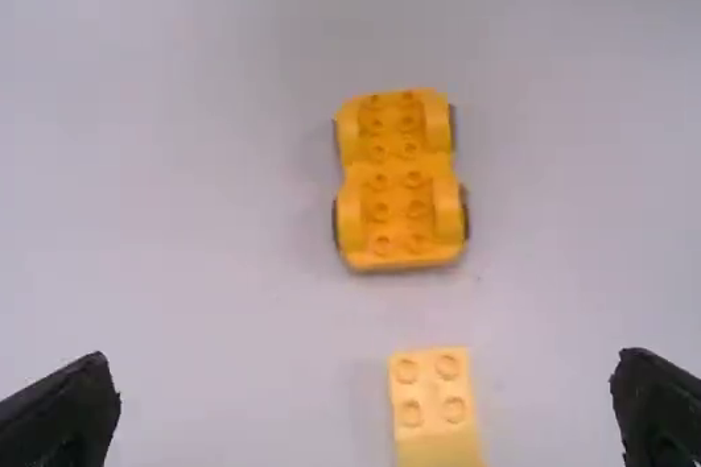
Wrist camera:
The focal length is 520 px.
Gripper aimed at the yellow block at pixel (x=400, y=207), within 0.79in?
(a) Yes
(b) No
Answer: b
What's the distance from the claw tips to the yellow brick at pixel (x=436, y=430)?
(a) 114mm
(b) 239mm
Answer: a
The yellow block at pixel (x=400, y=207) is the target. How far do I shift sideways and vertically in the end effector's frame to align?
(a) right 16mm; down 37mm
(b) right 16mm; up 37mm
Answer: a
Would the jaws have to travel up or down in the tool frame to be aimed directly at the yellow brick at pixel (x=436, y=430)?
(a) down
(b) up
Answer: a
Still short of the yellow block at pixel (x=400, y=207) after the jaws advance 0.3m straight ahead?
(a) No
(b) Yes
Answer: a
